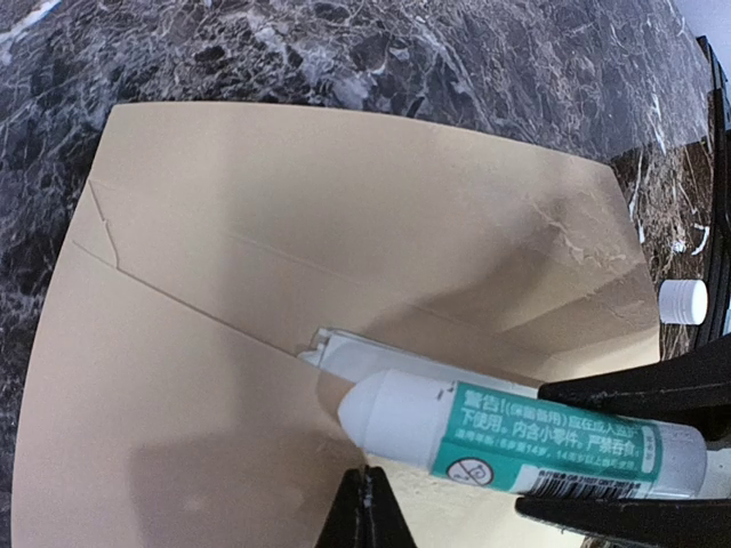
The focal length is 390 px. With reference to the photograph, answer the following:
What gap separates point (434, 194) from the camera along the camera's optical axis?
0.107 metres

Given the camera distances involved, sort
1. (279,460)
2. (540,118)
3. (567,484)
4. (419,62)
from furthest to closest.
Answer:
(540,118), (419,62), (279,460), (567,484)

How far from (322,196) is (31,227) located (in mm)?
72

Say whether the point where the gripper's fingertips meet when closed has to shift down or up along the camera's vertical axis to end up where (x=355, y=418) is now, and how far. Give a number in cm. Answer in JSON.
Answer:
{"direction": "up", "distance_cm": 2.2}

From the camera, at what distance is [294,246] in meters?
0.093

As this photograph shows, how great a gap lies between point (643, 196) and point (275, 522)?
0.697 feet

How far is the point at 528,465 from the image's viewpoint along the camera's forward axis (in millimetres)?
68

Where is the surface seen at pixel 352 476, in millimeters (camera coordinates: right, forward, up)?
(-1, 84, -47)

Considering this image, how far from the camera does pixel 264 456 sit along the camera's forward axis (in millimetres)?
87

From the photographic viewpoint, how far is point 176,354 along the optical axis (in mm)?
80

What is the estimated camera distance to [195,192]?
3.29 inches

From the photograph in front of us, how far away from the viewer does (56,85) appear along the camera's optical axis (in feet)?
0.228

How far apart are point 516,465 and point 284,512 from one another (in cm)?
5.9

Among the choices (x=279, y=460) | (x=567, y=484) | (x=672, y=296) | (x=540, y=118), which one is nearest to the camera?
(x=567, y=484)

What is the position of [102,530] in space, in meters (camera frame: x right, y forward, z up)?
(-0.063, 0.069, -0.064)

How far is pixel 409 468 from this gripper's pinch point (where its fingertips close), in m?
0.015

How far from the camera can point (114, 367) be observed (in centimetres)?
7.5

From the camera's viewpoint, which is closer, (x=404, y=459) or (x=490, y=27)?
(x=404, y=459)

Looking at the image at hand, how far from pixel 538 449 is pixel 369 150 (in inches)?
3.28

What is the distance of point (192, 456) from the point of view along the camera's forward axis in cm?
8.0

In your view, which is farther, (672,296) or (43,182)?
(672,296)

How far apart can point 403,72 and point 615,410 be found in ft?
0.352

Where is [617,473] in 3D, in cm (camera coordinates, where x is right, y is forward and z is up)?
(5.3, 6.0, -4.0)

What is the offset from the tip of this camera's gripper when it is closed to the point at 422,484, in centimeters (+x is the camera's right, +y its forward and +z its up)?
(1.7, 0.9, -0.7)

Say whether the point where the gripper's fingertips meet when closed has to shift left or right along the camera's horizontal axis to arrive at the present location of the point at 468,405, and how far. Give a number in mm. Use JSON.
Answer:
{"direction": "right", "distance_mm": 21}

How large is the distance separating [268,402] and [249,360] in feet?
0.037

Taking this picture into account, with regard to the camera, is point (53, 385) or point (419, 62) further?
point (419, 62)
